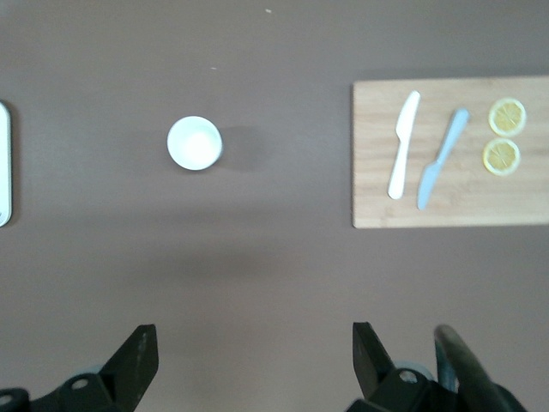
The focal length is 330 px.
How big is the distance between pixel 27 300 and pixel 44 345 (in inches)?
3.43

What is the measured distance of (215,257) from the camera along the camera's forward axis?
1.894 feet

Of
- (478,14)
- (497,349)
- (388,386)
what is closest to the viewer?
(388,386)

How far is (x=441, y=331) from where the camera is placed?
12.1 centimetres

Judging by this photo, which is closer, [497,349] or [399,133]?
[399,133]

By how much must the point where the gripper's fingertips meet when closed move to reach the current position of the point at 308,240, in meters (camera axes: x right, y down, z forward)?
(0.065, -0.002, 0.408)

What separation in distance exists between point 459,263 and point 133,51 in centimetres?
65.8

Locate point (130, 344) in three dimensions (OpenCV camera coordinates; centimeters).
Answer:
(-5.8, 5.4, 13.0)

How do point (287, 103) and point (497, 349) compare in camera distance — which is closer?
point (287, 103)

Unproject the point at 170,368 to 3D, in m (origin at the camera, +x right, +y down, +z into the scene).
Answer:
(-0.193, 0.293, 0.599)

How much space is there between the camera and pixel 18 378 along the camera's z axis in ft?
1.987

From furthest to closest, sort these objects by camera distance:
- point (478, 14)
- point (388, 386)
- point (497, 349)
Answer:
point (497, 349) → point (478, 14) → point (388, 386)

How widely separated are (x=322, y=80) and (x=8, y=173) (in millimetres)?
555

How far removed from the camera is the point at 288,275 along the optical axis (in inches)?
22.77

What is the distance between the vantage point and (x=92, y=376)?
108 millimetres

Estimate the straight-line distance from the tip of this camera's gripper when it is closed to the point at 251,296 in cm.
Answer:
43.2

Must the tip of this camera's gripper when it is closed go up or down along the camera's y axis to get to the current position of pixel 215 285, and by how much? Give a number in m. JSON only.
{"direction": "down", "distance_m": 0.077}

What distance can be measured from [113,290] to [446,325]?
1.947ft

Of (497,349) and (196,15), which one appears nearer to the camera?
(196,15)

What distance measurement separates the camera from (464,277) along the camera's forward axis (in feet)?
1.886

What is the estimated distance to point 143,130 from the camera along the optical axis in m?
0.557

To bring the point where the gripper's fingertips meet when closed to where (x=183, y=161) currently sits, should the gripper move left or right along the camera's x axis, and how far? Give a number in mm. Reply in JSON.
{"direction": "left", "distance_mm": 127}

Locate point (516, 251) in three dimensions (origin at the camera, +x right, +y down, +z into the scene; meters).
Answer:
(0.416, 0.077, 0.569)

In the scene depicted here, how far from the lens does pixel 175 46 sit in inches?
21.34

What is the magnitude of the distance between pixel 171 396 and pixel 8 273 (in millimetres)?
366

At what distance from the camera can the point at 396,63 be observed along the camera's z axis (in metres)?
0.540

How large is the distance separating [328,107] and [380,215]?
0.198m
